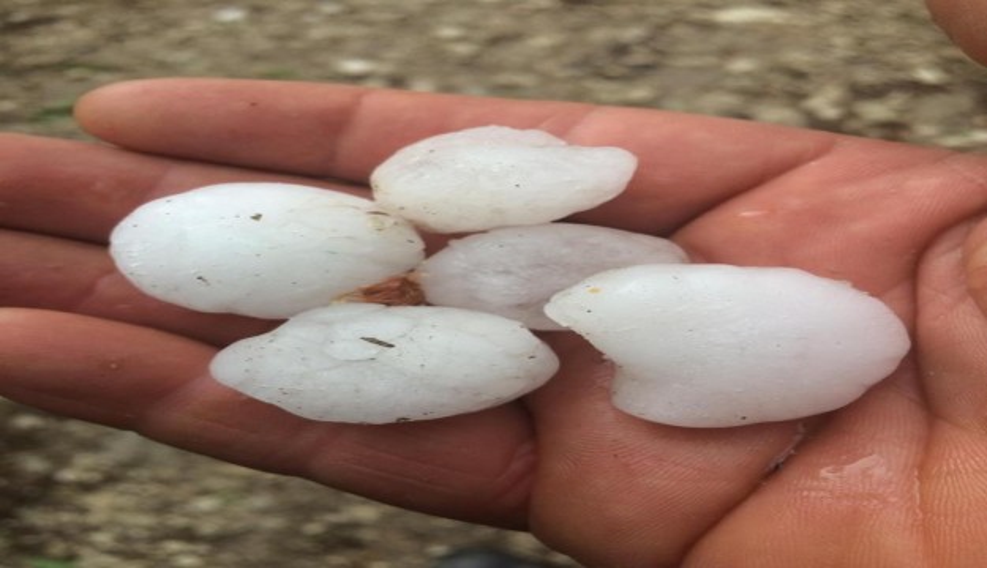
distance from the spot at pixel <515, 275> to the ice chunk @ <731, 341> (millimeters)? A rough figure will do.
Answer:
~27 millimeters
Which of these two is further from the camera: the spot at pixel <515, 275>, the spot at pixel <904, 52>?
Answer:
That would be the spot at pixel <904, 52>.
How far back from the lens is the ice chunk @ <731, 341> (millimeters)? A rough figure will do.
Answer:
Its depth is about 200 millimeters.
Find the depth of the spot at pixel <706, 224>. I need it in millimeters. A rough figure will do.
Answer:
218 millimeters or so.
